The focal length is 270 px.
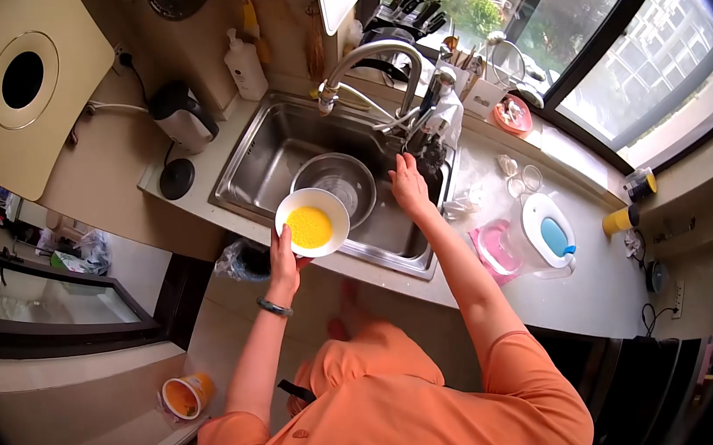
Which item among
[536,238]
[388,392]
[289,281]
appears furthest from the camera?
[536,238]

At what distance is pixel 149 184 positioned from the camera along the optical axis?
0.71 metres

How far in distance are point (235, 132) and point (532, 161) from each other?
3.381ft

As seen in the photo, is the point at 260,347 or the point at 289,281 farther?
the point at 289,281

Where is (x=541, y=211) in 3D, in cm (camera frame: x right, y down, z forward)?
(41.2, -1.7, 50.1)

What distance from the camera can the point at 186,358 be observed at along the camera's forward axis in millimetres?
1252

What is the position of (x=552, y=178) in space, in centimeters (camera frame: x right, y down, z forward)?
(75.7, -15.5, 83.2)

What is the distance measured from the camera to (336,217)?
53.9 centimetres

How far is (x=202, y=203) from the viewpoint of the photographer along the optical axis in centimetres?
71.2

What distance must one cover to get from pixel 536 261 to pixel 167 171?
1.12m

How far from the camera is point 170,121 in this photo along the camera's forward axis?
23.01 inches

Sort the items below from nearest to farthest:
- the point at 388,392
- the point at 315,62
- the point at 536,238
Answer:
the point at 388,392
the point at 536,238
the point at 315,62

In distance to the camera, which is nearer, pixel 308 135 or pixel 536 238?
pixel 536 238

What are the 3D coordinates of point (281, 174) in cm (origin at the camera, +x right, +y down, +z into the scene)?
(-28.0, -17.8, 97.0)

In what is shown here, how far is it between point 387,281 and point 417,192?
269mm

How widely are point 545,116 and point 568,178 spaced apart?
0.826 feet

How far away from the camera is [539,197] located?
20.00 inches

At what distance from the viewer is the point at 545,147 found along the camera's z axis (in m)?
0.73

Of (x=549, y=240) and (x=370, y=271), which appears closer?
(x=549, y=240)

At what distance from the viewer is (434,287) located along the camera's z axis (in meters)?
0.70

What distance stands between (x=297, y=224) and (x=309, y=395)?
33.9cm

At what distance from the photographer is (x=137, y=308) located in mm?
1248

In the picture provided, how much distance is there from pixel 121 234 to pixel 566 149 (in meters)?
1.66
